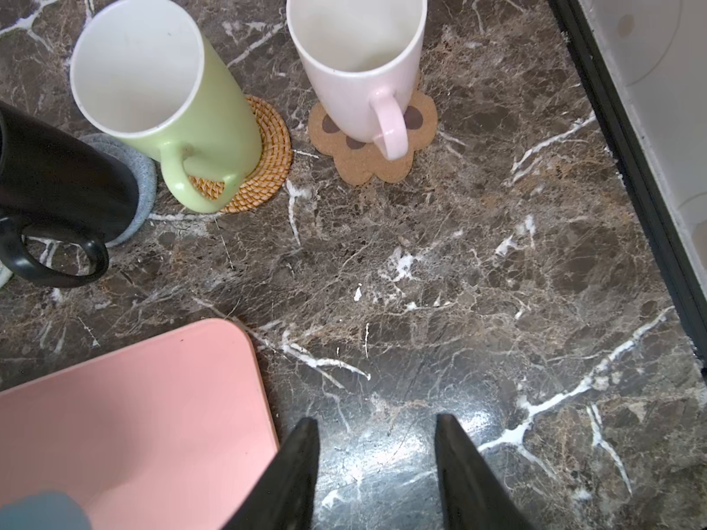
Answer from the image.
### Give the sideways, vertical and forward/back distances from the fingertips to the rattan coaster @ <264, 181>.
Left by 10.5 cm, up by 2.9 cm, forward by 21.2 cm

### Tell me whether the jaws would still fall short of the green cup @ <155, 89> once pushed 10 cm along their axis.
Yes

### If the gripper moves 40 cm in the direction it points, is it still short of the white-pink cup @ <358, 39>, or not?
No

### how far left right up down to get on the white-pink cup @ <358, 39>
Left by 1.6 cm, up by 12.9 cm

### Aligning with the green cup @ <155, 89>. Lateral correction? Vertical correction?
Left by 16.4 cm, up by 9.7 cm

